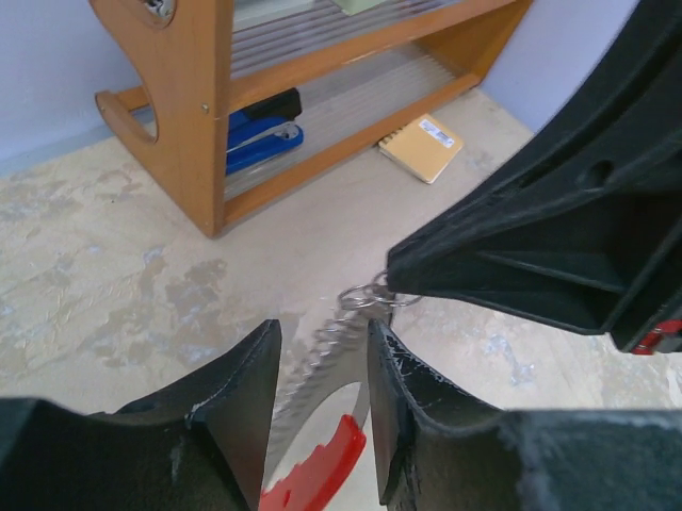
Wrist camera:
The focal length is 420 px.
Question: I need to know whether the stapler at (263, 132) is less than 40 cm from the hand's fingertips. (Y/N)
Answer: Y

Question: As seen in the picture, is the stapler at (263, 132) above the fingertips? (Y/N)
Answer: Y

